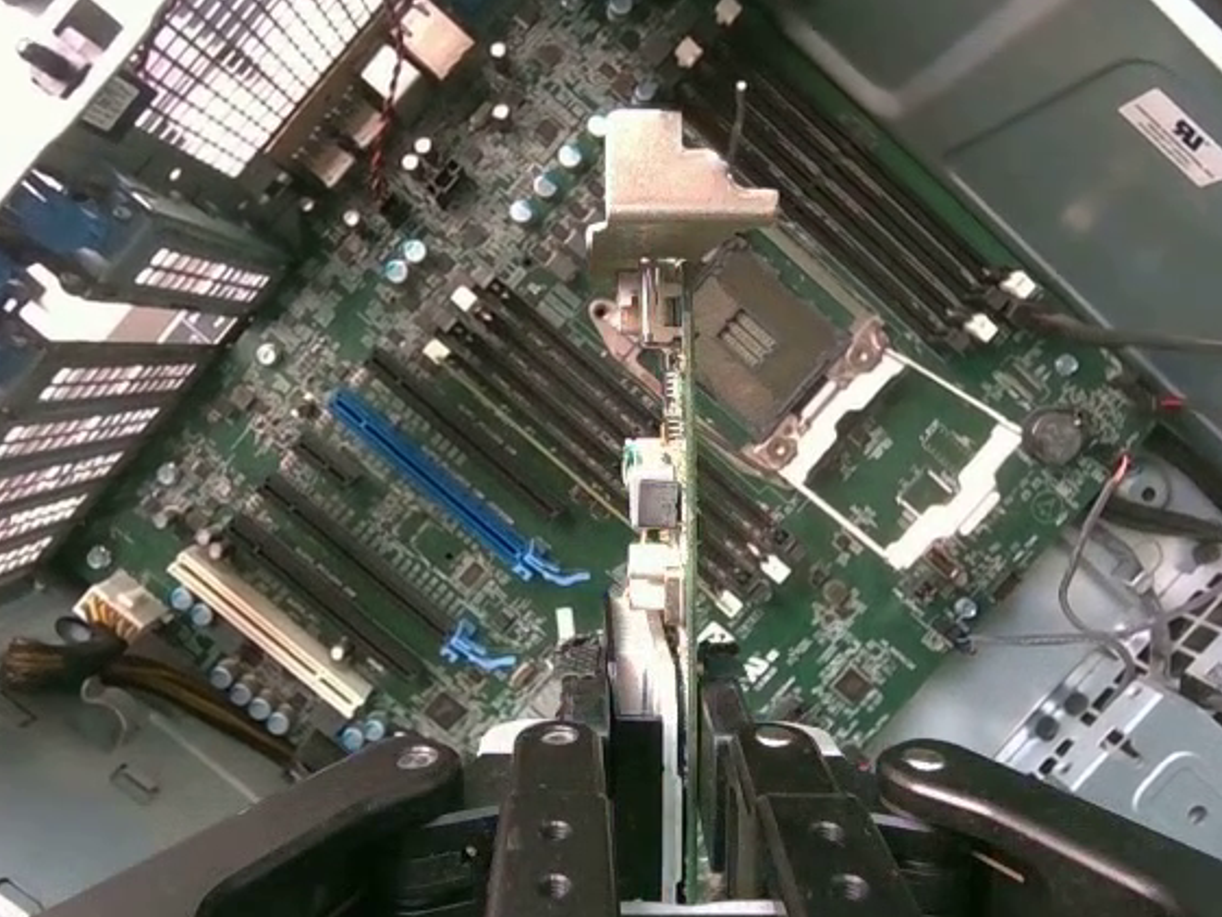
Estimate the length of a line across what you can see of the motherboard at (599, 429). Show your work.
True size ≈ 29.4 cm
Opposite edges: (307, 205), (922, 678)
Size in pixels = √((922 − 307)² + (678 − 205)²) = 776 px
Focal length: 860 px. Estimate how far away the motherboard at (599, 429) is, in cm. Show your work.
Distance = focal length × true size / size in pixels = 860 × 29.4 / 776 = 32.6 cm
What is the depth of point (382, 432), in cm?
31.1
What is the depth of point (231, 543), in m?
0.32
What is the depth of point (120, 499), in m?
0.32
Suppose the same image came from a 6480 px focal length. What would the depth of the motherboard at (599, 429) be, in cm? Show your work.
Distance = focal length × true size / size in pixels = 6480 × 29.4 / 776 = 245.5 cm
